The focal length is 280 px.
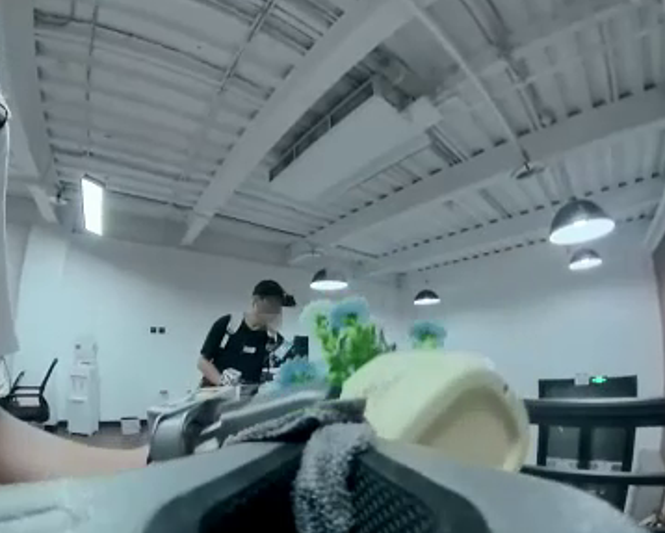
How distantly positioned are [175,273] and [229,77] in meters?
3.046

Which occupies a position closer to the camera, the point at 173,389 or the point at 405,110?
the point at 405,110

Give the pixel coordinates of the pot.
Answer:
(446, 407)

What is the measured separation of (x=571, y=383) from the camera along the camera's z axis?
13.449ft

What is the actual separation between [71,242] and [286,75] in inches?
142.90

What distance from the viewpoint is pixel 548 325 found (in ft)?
14.781

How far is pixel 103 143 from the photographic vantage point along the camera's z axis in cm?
218.8

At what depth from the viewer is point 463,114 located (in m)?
2.139

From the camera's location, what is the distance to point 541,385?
4.486 metres

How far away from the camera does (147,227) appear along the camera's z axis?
3.669 m

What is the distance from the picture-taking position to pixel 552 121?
6.690ft

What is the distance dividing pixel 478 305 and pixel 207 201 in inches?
212.07

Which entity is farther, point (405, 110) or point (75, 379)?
point (75, 379)

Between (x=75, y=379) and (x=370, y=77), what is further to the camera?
(x=75, y=379)

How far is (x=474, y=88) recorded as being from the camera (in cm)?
154.8

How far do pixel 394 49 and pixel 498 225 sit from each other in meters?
3.431

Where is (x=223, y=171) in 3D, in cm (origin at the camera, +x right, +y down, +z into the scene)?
(-108.2, -96.4, 266.6)

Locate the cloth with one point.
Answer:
(329, 507)

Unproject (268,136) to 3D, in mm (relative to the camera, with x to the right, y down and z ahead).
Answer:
(-482, -995, 2029)
